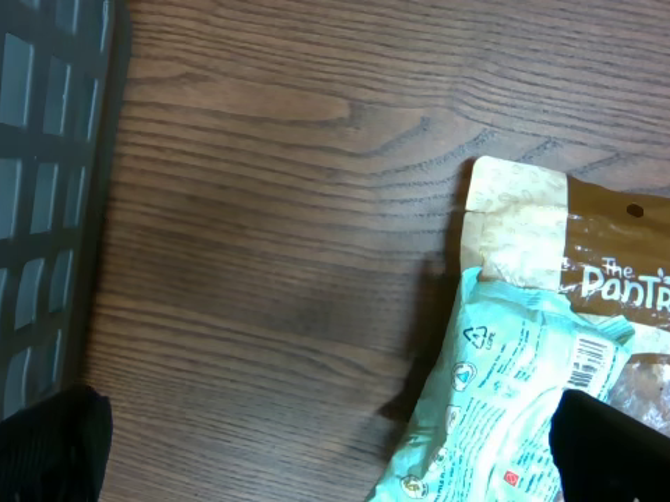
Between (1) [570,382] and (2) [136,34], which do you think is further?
(2) [136,34]

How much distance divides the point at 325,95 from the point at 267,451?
19.2 centimetres

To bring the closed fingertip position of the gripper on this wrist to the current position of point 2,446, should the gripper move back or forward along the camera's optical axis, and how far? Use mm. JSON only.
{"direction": "back", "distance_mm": 26}

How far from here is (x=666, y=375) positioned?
0.201 meters

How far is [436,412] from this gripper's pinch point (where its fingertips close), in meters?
0.115

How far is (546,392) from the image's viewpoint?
0.614ft

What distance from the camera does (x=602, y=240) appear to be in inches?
7.91

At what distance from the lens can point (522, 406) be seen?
0.190 metres

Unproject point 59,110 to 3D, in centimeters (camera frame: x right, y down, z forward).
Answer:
(-10.0, -5.1, 16.0)

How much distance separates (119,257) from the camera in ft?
0.783

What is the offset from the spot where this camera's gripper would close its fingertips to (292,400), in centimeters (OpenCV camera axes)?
(-1.9, 4.7, 14.8)

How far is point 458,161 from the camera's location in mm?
226

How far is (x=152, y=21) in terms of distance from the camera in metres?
0.225

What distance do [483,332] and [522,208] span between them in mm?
63

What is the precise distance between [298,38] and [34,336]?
18.0cm

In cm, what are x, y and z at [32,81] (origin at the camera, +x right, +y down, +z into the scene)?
(-9.7, -5.4, 14.1)

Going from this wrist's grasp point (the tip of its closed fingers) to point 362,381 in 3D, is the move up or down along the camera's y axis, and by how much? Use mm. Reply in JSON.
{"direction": "down", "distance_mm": 35}

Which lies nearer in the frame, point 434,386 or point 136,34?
point 434,386

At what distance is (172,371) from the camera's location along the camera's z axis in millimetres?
244

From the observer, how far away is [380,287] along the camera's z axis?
23.5 cm

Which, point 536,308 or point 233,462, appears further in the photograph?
point 233,462

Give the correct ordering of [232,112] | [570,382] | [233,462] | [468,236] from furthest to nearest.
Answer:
[233,462] > [232,112] > [468,236] > [570,382]

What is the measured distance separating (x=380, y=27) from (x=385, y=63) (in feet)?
0.057

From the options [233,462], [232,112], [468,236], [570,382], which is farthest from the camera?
[233,462]

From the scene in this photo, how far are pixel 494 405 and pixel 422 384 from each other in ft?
0.181

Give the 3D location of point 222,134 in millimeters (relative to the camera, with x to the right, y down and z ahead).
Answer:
(-57, -59, 230)

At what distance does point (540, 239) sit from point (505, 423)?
3.18 inches
